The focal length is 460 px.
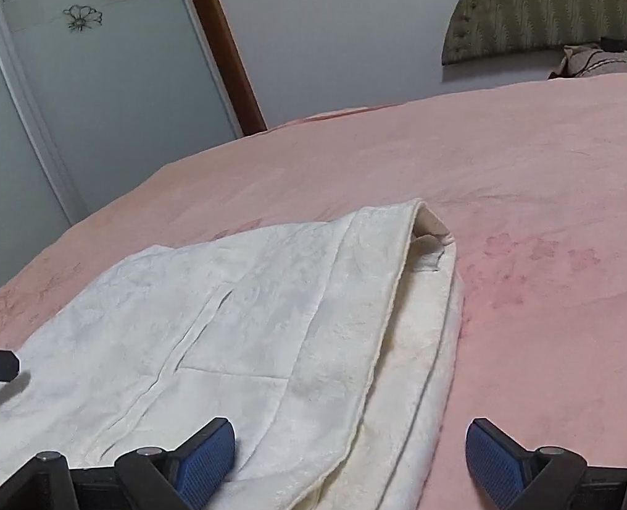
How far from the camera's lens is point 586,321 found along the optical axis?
19.1cm

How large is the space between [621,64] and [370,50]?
80.3 centimetres

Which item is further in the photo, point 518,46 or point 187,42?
point 187,42

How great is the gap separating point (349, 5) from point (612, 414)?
4.958ft

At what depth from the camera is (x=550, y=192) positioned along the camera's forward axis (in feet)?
1.034

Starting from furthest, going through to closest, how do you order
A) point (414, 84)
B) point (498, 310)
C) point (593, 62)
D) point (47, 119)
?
point (414, 84) → point (47, 119) → point (593, 62) → point (498, 310)

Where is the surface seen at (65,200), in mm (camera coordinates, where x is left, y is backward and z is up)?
(635, -1068, 156)

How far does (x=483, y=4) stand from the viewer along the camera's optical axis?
1160 mm

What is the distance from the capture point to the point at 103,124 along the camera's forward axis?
1.201 meters

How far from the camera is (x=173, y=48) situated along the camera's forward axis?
144.8 cm

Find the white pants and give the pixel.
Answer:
[265,350]

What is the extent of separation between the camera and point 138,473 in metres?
0.080

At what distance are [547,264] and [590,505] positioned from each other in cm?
18.7

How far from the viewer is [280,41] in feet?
5.051

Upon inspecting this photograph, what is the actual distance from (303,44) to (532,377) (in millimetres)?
1561

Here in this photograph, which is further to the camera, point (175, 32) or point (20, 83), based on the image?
point (175, 32)

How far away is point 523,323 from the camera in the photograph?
206mm

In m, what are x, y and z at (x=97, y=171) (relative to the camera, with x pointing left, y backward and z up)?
(0.595, -1.175, 0.243)
